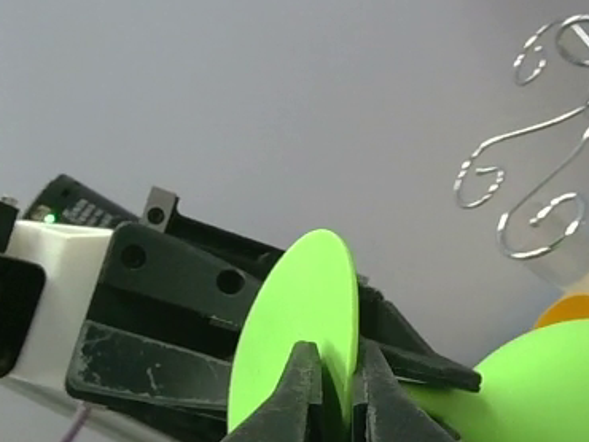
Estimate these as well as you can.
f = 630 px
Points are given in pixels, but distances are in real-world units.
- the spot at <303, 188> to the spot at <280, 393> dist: 67.8 centimetres
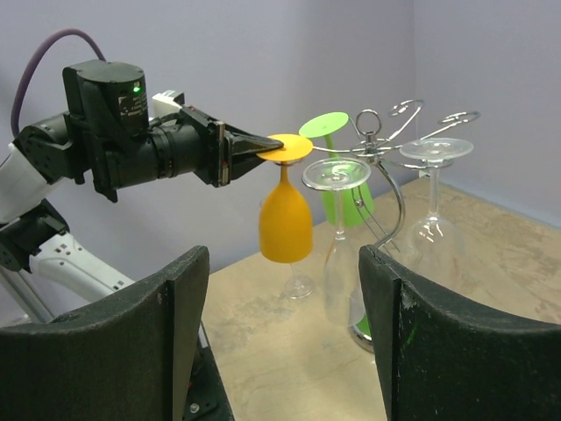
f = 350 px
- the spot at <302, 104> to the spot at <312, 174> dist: 50.1 centimetres
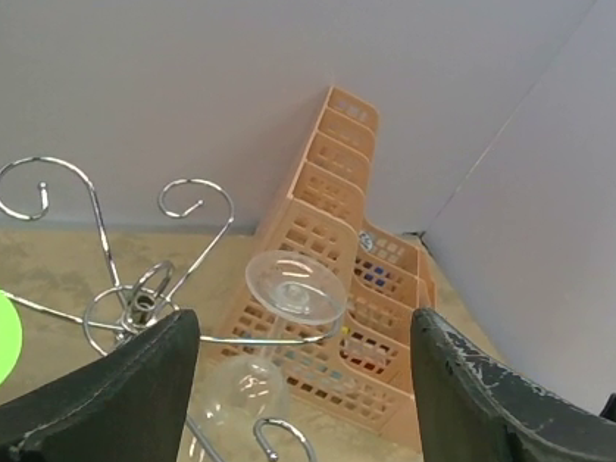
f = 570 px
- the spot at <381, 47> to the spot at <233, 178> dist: 29.5 centimetres
